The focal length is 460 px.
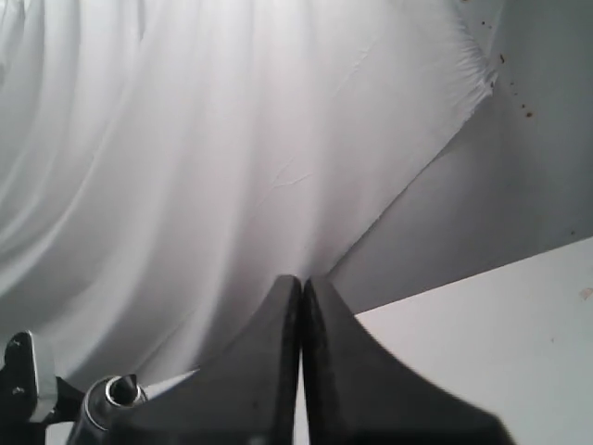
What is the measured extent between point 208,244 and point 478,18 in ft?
2.400

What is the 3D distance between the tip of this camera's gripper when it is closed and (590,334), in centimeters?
45.5

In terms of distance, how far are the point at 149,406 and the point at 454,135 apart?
0.900 meters

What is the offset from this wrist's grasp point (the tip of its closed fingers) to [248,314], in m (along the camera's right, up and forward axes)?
(-0.115, -0.237, 0.986)

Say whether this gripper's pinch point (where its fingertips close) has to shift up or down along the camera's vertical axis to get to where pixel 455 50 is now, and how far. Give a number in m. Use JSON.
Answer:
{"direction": "up", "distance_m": 0.310}

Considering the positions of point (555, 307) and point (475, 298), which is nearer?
point (555, 307)

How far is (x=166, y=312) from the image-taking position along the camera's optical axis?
1.179m

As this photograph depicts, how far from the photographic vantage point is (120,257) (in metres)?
1.177

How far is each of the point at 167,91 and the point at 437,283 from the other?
730mm

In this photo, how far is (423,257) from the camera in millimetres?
972

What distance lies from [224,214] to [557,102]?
0.701 metres

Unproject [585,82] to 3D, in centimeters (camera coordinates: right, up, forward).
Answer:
(50.9, 21.1, 80.9)

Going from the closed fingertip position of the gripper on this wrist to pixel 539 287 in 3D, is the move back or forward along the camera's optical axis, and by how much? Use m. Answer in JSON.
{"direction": "forward", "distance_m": 0.456}

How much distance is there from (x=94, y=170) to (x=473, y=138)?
882 millimetres

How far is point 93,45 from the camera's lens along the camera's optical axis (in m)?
1.074

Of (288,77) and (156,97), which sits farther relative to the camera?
(156,97)

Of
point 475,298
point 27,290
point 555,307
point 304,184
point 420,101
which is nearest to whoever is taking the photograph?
point 555,307

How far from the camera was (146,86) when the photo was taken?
1045 millimetres

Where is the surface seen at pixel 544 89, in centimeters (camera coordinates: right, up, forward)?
(44.7, 20.4, 82.9)

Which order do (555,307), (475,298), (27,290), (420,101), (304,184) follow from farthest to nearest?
(27,290) → (304,184) → (420,101) → (475,298) → (555,307)

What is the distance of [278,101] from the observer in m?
0.945

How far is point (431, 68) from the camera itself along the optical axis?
852mm

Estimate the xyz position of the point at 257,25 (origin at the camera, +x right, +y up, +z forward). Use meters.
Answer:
(-0.077, 0.357, 0.923)

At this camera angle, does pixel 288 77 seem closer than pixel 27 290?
Yes

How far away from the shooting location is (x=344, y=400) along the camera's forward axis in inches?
2.40

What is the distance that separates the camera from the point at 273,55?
931 mm

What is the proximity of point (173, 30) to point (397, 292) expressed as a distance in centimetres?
75.1
